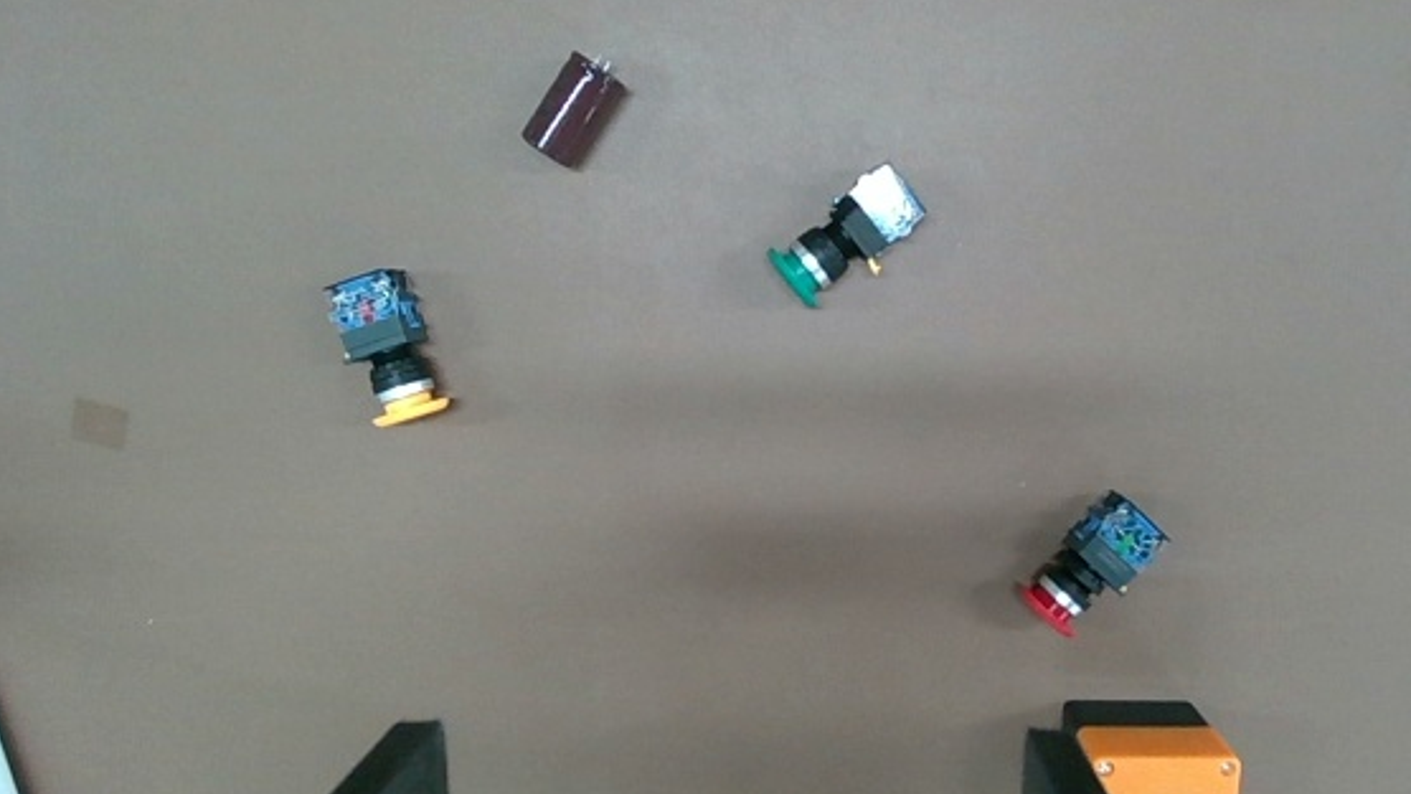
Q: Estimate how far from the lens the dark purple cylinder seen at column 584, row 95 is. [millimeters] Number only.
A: 485
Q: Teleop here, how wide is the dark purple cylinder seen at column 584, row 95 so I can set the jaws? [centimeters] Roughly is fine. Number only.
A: 3
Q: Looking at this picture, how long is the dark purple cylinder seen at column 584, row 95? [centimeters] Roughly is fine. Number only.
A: 5
